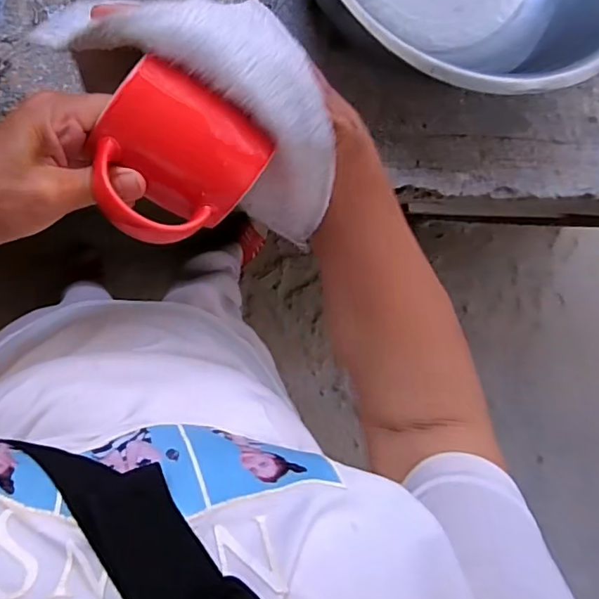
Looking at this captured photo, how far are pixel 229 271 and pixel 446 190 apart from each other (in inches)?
25.35

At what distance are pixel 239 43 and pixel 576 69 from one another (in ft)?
1.196

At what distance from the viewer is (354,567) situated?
225mm

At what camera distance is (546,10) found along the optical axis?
0.538 meters

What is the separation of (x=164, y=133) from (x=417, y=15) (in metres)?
0.390

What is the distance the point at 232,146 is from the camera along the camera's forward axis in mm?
245

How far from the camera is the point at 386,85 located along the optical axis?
0.524 m

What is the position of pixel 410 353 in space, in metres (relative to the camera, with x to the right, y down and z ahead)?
(0.062, 0.028, 0.346)

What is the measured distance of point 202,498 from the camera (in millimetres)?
219

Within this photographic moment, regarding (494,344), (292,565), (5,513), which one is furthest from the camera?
(494,344)

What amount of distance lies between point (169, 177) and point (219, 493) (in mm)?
144

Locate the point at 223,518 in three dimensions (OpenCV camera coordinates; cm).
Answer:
(-3.2, 8.3, 21.5)

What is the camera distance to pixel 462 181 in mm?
568

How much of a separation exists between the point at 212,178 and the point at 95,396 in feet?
0.426

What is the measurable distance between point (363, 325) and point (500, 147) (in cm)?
34.0

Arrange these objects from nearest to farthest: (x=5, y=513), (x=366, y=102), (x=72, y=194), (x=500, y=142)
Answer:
(x=5, y=513) < (x=72, y=194) < (x=366, y=102) < (x=500, y=142)

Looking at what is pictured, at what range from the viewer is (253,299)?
125.6 centimetres

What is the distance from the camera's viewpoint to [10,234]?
22.8 centimetres

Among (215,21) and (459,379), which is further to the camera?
(459,379)

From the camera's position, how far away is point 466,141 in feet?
1.868

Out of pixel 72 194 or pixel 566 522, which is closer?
pixel 72 194

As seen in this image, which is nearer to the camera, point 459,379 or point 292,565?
point 292,565

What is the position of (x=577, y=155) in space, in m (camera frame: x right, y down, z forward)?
(0.294, -0.166, 0.617)
